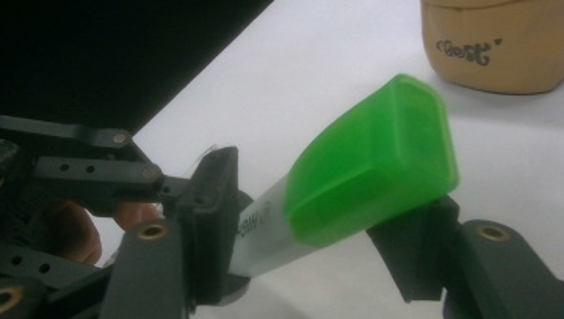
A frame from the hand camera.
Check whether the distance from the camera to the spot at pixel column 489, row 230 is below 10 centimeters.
Yes
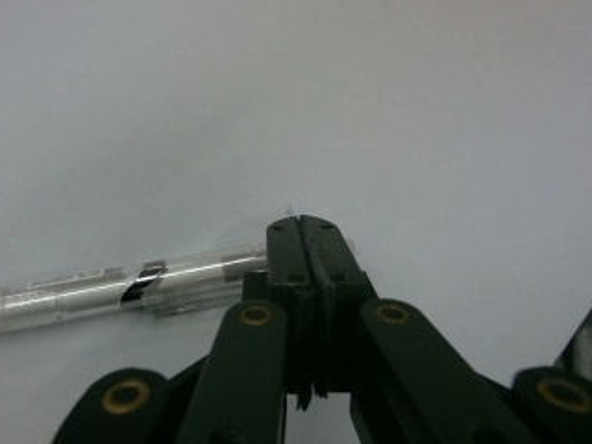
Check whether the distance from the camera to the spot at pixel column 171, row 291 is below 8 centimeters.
No
